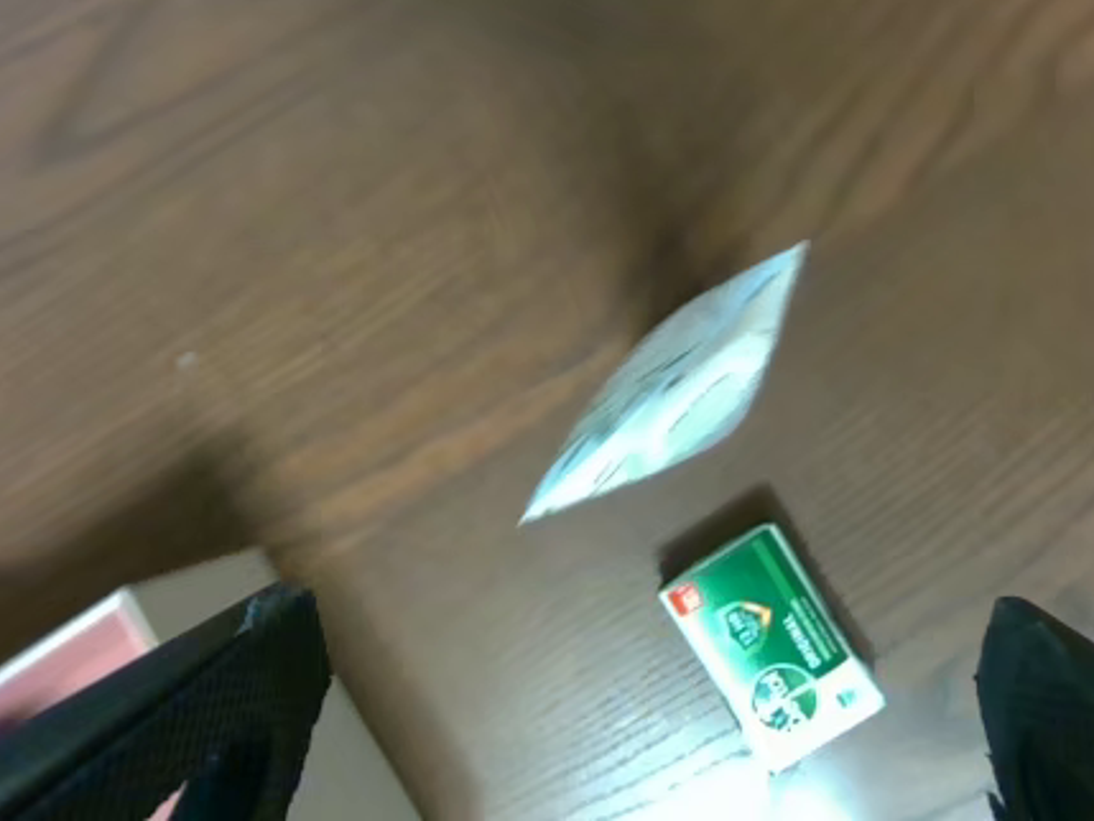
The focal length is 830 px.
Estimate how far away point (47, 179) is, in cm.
40.2
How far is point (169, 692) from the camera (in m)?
0.072
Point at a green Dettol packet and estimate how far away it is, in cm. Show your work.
Pixel: (745, 608)
Edges: (716, 555), (828, 737)
Apparent size = sqrt((828 - 716)^2 + (737 - 555)^2) = 214 px
Real size: about 8.5 cm
Depth = focal length * real size / apparent size = 830 * 8.5 / 214 = 33.0 cm
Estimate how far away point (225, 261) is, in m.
0.392
